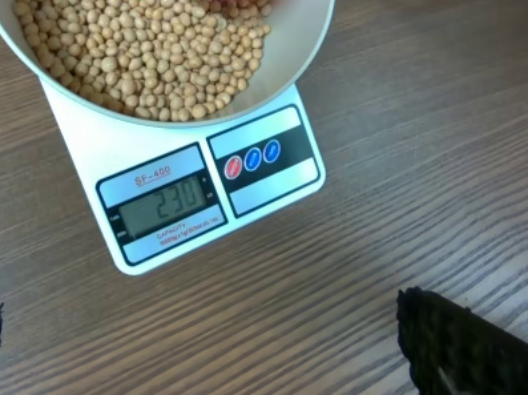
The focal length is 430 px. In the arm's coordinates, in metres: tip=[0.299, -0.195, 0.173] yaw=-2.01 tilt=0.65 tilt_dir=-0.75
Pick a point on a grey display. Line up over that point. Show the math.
Grey display: at (166, 206)
Going straight down, the gripper lands at: (144, 254)
Offset right in the picture ≈ 0.013 m
Offset up in the picture ≈ 0.029 m
Picture right, in the arm's axes = (cos(yaw), sin(yaw)) = (cos(-2.01), sin(-2.01)) = (-0.425, -0.905)
Picture up, in the arm's axes = (-sin(yaw), cos(yaw)) = (0.905, -0.425)
Move = offset right × picture right + offset up × picture up = 0.013 × (-0.425, -0.905) + 0.029 × (0.905, -0.425) = (0.021, -0.024) m
Target = tip + move = (0.299, -0.195) + (0.021, -0.024) = (0.320, -0.219) m
Length of the move = √(0.021² + (-0.024)²) = 0.032 m
Already lined up (within 0.02 m)? 0.032 ≥ 0.02, so no
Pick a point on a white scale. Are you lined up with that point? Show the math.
White scale: at (182, 142)
Going straight down, the gripper lands at: (144, 254)
Offset right in the picture ≈ 0.021 m
Offset up in the picture ≈ 0.068 m
Picture right, in the arm's axes = (cos(yaw), sin(yaw)) = (cos(-2.01), sin(-2.01)) = (-0.425, -0.905)
Picture up, in the arm's axes = (-sin(yaw), cos(yaw)) = (0.905, -0.425)
Move = offset right × picture right + offset up × picture up = 0.021 × (-0.425, -0.905) + 0.068 × (0.905, -0.425) = (0.053, -0.048) m
Target = tip + move = (0.299, -0.195) + (0.053, -0.048) = (0.352, -0.243) m
Length of the move = √(0.053² + (-0.048)²) = 0.072 m
Lined up (within 0.02 m)? 0.072 ≥ 0.02, so no
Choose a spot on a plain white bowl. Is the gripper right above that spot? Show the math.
Plain white bowl: at (315, 8)
Going straight down, the gripper lands at: (144, 254)
Offset right in the picture ≈ 0.075 m
Offset up in the picture ≈ 0.127 m
Picture right, in the arm's axes = (cos(yaw), sin(yaw)) = (cos(-2.01), sin(-2.01)) = (-0.425, -0.905)
Picture up, in the arm's axes = (-sin(yaw), cos(yaw)) = (0.905, -0.425)
Move = offset right × picture right + offset up × picture up = 0.075 × (-0.425, -0.905) + 0.127 × (0.905, -0.425) = (0.083, -0.122) m
Target = tip + move = (0.299, -0.195) + (0.083, -0.122) = (0.382, -0.317) m
Length of the move = √(0.083² + (-0.122)²) = 0.148 m
Lined up (within 0.02 m)? 0.148 ≥ 0.02, so no
